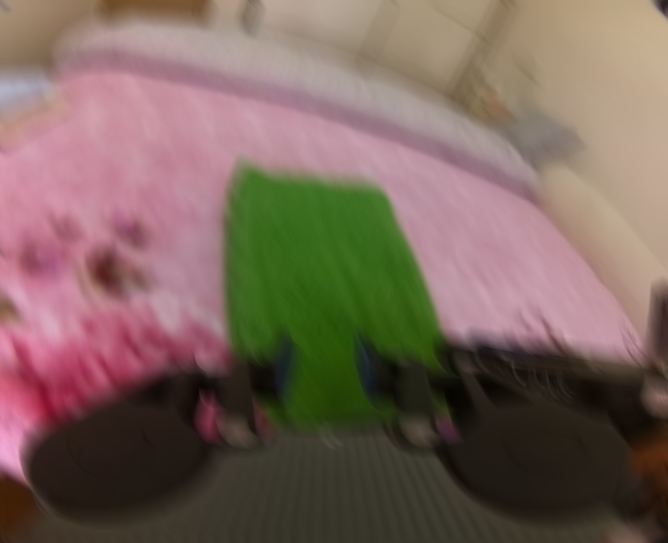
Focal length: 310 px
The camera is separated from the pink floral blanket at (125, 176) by 32.0 cm.
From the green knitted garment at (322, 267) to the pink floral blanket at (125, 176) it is 28.4 cm.
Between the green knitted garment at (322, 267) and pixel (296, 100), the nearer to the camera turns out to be the green knitted garment at (322, 267).
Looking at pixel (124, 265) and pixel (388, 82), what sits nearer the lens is pixel (124, 265).
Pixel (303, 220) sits 28.8 cm from the camera.
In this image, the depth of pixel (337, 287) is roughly 24.3 cm.
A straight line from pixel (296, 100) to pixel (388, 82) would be 48.5 cm long.
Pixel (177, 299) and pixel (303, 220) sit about 13.4 cm from each other.
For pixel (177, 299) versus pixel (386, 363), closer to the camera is pixel (386, 363).
